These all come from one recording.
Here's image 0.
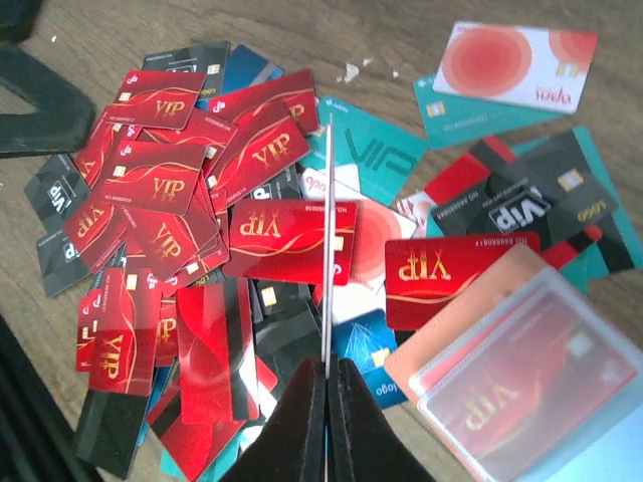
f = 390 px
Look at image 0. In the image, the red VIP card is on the left.
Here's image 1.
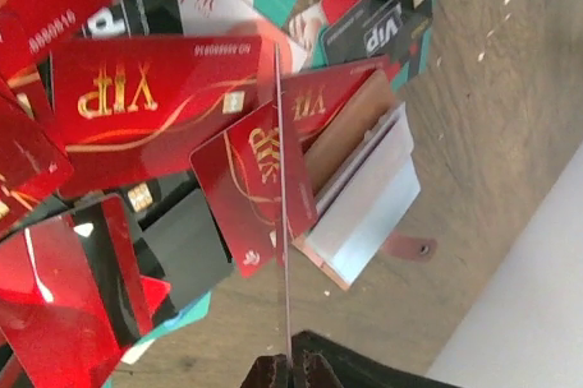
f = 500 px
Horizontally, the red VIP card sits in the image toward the left.
